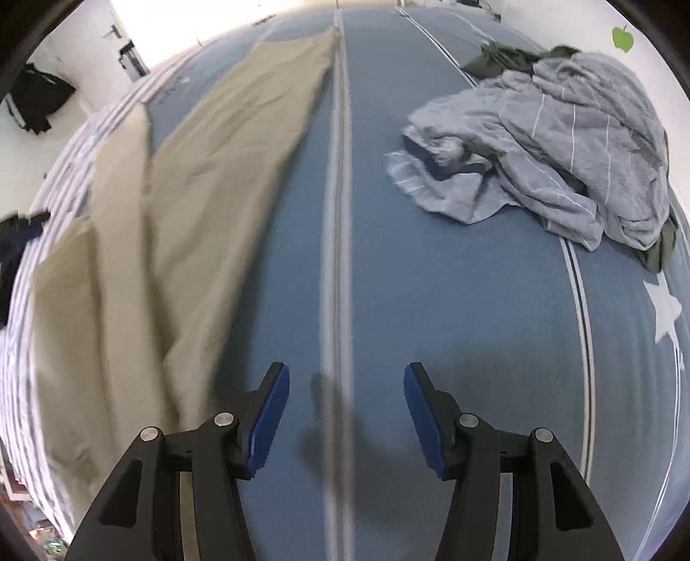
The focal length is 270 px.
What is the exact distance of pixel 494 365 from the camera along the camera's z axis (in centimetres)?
13.6

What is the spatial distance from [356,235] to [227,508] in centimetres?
16.0

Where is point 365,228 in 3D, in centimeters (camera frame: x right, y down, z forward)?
(1.4, -4.7, 17.1)

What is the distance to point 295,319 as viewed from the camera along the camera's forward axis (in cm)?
15.8

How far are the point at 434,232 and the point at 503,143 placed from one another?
0.100 m

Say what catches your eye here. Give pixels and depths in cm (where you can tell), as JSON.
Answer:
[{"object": "striped blue-and-white bed cover", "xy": [431, 302], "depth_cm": 15.2}, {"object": "dark green garment", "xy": [509, 58]}]

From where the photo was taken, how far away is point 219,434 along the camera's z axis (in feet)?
0.233

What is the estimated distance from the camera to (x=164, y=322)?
162 mm

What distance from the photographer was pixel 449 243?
163mm

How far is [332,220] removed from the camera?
17.7 centimetres

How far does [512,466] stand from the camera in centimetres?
6.2

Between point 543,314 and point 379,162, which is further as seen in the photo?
point 379,162

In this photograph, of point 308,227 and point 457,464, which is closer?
point 457,464

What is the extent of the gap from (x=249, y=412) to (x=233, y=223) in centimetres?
14.6

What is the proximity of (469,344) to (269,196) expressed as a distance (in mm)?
172

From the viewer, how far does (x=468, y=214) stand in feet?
0.531

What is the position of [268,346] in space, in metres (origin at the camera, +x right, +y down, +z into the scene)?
(-0.046, 0.028, 0.154)
